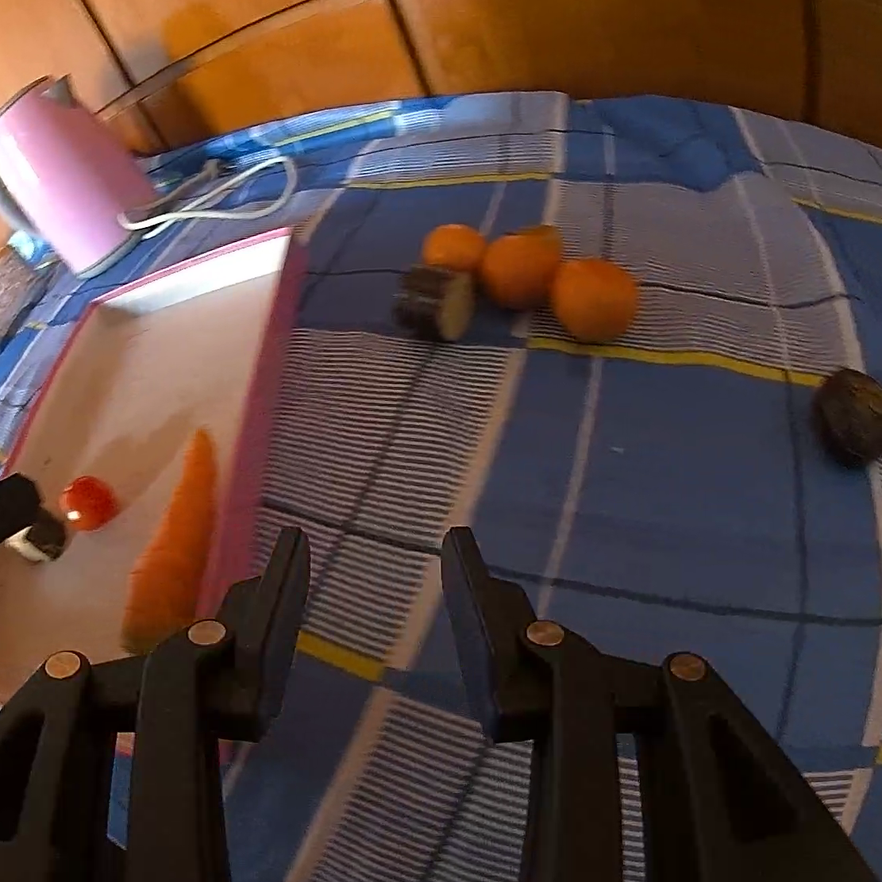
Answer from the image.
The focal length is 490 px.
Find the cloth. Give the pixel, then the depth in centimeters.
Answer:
[664, 460], 16.1cm
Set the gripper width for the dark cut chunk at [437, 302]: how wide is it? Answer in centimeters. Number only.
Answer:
3.9
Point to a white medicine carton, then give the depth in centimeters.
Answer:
not in this picture
